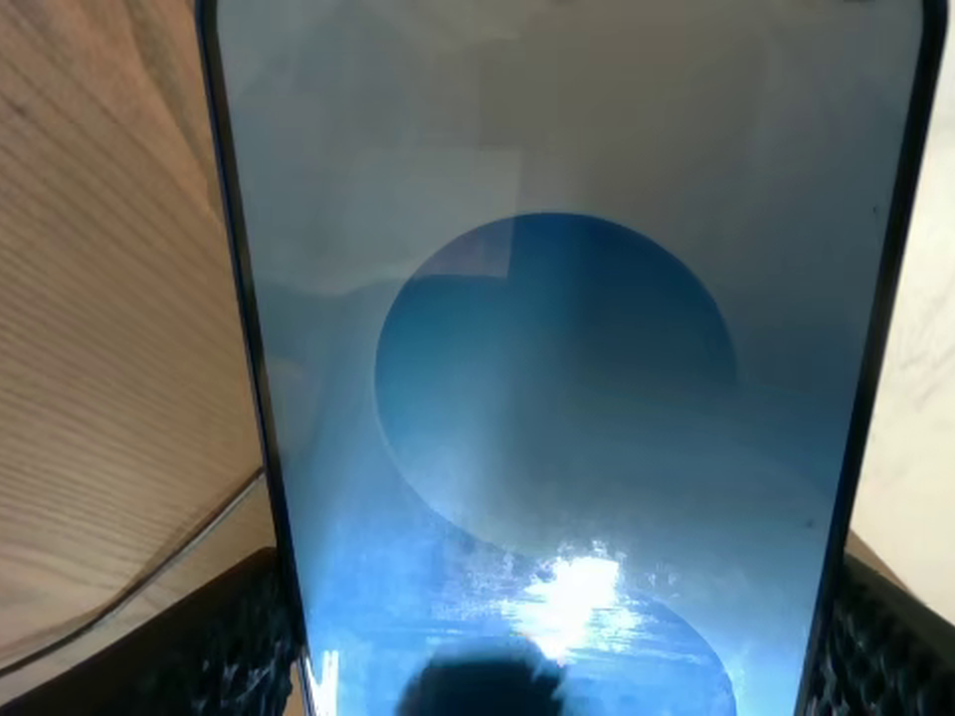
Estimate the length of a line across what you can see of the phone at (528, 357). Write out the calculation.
Physical size ≈ 7.8 cm
Opposite edges: (249, 357), (880, 357)
Size in the image = 880 - 249 = 631 px
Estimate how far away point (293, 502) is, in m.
0.086
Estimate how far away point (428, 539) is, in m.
0.087
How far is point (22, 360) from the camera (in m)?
0.210
